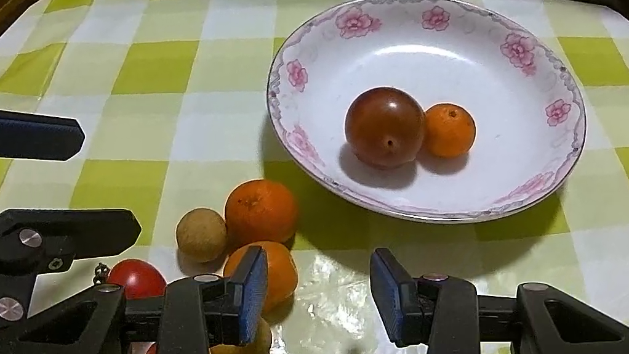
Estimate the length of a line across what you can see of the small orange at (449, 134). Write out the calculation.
Actual span: about 2.9 cm
Endpoints: (449, 160), (451, 104)
Apparent span = sqrt((451 - 449)^2 + (160 - 104)^2) = 56 px
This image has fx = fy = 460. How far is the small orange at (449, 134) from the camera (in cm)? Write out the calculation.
Distance = focal length * actual span / apparent span = 460 * 2.9 / 56 = 23.8 cm
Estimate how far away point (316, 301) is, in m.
0.199
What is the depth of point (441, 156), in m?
0.234
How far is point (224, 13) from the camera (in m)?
0.337
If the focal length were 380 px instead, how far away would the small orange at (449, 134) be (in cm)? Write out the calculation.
Distance = focal length * actual span / apparent span = 380 * 2.9 / 56 = 19.7 cm
